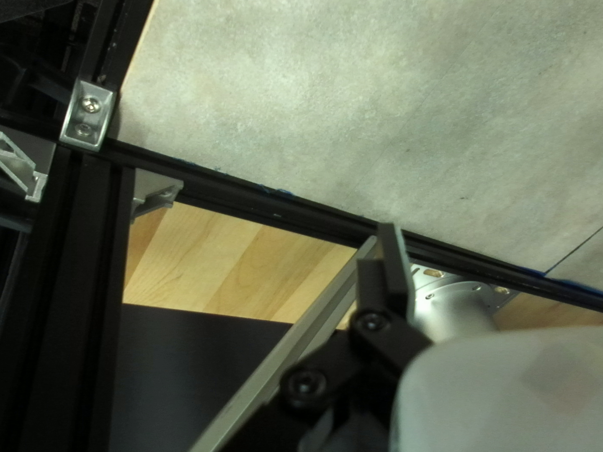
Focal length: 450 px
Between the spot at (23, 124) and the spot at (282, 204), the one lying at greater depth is the spot at (282, 204).
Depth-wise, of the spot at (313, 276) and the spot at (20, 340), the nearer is the spot at (20, 340).
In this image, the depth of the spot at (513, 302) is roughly 54.1 cm.
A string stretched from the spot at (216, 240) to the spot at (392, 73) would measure 18.7 cm.
